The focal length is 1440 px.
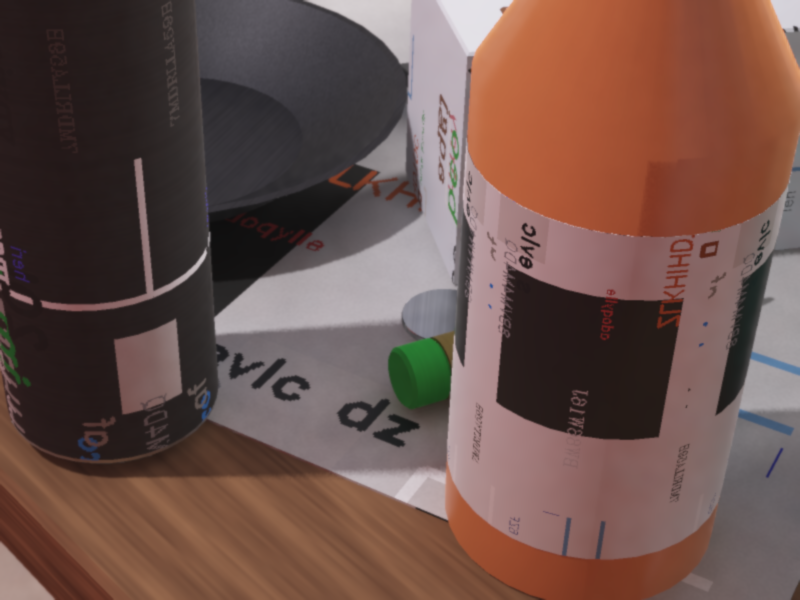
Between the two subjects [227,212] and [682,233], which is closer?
[682,233]

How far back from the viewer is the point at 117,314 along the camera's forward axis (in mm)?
322

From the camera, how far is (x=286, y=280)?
0.42 metres

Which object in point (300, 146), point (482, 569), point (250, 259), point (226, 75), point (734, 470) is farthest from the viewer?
point (226, 75)

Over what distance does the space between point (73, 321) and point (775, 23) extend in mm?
163

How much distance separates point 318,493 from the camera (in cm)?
34.7

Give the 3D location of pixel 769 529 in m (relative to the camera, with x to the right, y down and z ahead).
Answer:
(0.088, 0.054, 0.340)

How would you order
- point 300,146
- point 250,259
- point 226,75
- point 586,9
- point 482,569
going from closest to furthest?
point 586,9 < point 482,569 < point 250,259 < point 300,146 < point 226,75

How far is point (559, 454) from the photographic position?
0.969 ft

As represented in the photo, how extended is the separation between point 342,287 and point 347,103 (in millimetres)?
87

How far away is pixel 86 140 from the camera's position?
0.29 m

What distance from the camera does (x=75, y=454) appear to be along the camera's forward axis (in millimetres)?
345

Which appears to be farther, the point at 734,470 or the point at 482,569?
the point at 734,470

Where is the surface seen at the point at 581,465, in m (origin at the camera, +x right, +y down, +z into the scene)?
(0.037, 0.034, 0.295)

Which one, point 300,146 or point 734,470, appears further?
point 300,146

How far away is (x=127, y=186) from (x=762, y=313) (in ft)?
0.64

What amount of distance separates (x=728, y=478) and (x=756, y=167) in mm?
118

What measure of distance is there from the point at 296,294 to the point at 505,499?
0.400ft

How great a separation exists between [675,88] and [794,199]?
0.19m

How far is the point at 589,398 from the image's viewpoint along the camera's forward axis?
0.28 metres

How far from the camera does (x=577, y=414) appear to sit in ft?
0.94

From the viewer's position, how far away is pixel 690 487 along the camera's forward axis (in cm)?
30.6

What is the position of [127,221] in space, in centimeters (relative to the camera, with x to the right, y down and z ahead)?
(-5.9, -1.7, 30.9)
